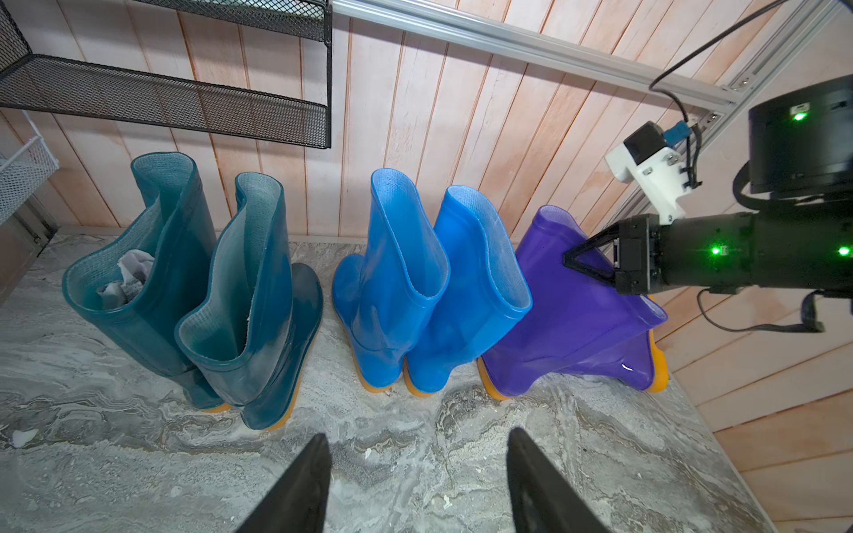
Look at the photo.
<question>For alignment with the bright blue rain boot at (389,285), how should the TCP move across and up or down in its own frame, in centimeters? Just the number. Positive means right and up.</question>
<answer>(-2.9, -5.4)</answer>
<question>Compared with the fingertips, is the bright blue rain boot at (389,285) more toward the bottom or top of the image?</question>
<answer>top</answer>
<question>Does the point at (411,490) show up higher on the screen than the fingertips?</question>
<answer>no</answer>
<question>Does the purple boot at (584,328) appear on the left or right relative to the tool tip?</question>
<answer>right</answer>
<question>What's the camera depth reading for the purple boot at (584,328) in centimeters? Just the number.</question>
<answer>33.1</answer>
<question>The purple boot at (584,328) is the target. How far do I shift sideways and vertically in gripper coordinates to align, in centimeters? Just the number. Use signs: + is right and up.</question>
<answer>(18.4, -11.3)</answer>
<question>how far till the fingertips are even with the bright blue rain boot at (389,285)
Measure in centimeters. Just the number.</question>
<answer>19.2</answer>
